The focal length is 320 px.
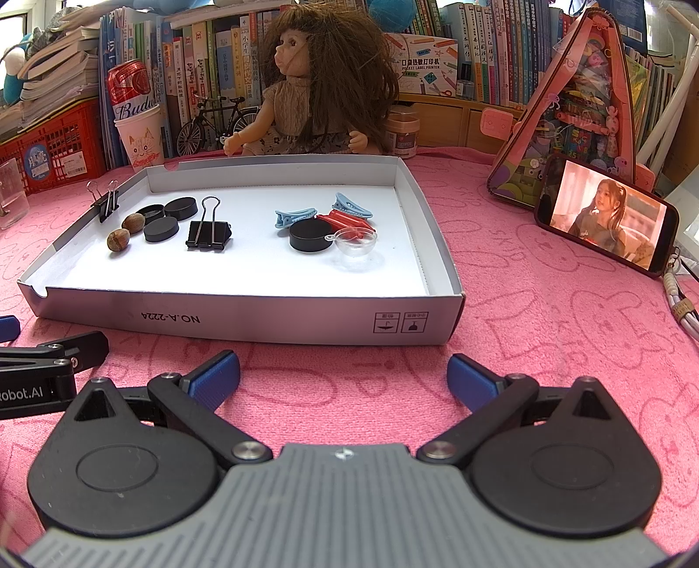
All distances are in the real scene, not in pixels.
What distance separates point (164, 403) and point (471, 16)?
1.891ft

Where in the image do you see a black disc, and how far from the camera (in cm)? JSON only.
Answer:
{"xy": [310, 235], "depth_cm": 24.1}

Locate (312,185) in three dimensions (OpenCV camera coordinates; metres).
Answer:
(-0.035, -0.101, 0.342)

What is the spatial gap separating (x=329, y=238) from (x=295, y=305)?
101mm

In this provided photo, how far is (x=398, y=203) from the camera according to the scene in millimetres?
310

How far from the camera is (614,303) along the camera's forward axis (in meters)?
0.20

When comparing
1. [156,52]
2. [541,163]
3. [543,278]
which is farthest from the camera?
[156,52]

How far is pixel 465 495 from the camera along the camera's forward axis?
0.04 m

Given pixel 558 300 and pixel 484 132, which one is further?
pixel 484 132

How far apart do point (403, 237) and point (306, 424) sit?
0.563 ft

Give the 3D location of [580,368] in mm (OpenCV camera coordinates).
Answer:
(141, 54, 153)

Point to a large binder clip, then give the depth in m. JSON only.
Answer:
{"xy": [208, 232], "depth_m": 0.240}

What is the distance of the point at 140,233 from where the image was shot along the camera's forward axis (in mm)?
261

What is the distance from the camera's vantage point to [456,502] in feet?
0.13

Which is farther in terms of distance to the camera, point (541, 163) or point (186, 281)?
point (541, 163)

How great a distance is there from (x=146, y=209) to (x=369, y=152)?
260 mm

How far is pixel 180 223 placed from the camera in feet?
0.89

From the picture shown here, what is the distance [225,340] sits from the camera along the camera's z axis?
0.559 feet

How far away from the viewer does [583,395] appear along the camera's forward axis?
6.5 cm
